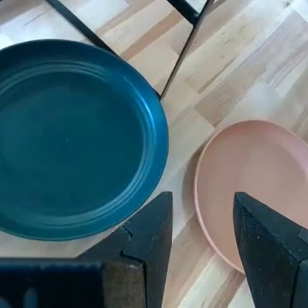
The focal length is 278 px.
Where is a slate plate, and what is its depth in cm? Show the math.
Pixel: (47, 138)
Opposite edges: (51, 39), (51, 240)
Span in the image = 240 − 39 = 201 px
Physical span ≈ 19.5 cm
Distance from the camera = focal length × physical span / span in the image = 278 × 19.5 / 201 = 27.0 cm
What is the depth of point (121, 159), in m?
0.287
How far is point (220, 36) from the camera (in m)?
0.399
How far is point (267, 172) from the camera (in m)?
0.354
